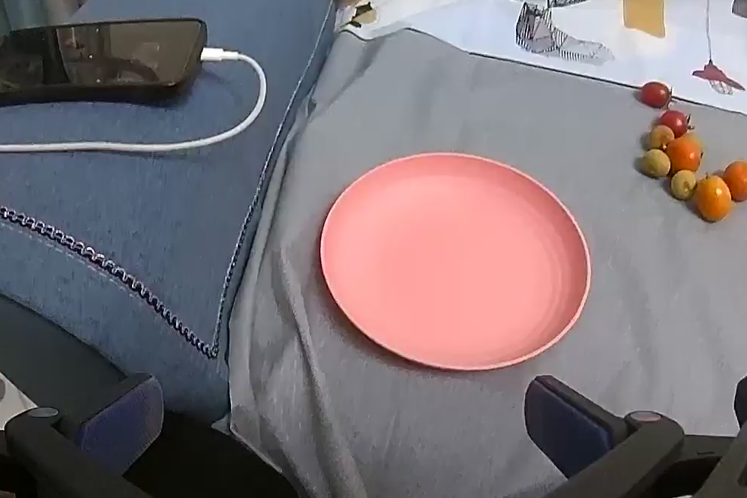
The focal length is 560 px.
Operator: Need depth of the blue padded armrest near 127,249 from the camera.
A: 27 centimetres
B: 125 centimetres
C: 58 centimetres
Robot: A
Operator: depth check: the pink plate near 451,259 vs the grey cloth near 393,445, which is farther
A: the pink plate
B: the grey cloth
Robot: A
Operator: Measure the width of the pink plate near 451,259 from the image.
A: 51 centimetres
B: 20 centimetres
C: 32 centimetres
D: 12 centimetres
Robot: B
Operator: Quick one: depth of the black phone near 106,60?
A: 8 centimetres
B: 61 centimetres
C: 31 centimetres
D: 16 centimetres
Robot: C
